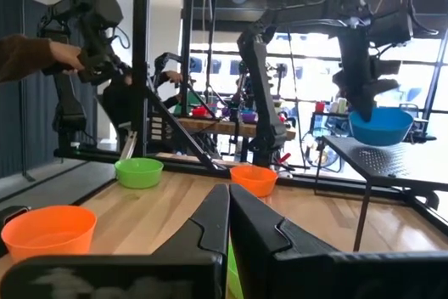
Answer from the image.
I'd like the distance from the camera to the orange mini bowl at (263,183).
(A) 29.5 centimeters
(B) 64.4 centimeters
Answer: B
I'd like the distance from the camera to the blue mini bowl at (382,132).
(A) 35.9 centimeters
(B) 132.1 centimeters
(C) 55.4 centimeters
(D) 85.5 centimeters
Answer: C
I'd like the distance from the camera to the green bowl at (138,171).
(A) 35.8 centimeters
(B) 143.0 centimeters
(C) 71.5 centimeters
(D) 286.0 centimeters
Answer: C
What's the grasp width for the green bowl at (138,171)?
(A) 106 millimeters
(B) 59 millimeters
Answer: A
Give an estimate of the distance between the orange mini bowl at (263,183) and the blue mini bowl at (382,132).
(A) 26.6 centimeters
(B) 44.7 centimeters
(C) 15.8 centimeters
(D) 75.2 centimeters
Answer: A
